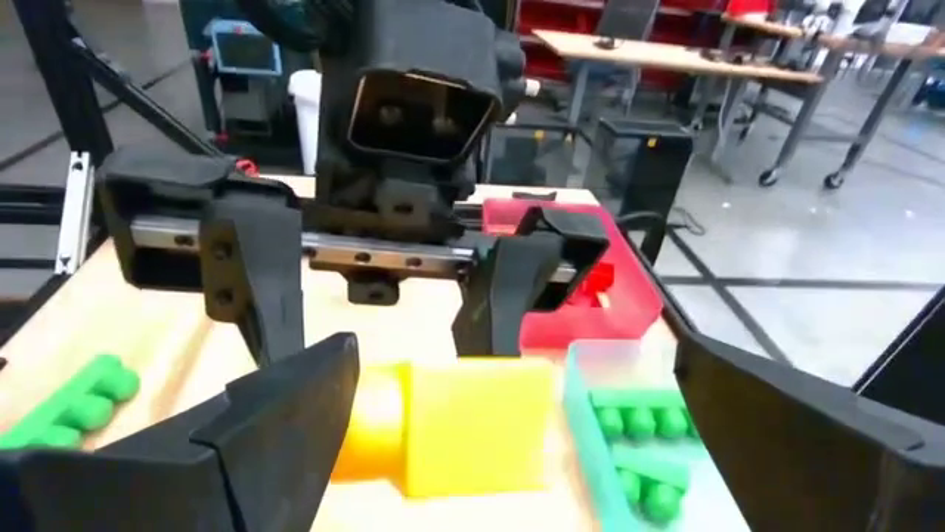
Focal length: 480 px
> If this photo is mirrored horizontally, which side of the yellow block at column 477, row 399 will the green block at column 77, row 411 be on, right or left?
right
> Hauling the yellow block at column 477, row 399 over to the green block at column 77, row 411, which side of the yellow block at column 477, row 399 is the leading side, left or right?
left
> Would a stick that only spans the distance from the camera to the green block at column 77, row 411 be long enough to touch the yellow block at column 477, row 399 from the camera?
yes
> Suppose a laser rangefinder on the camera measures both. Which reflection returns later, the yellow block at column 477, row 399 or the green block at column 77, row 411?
the green block
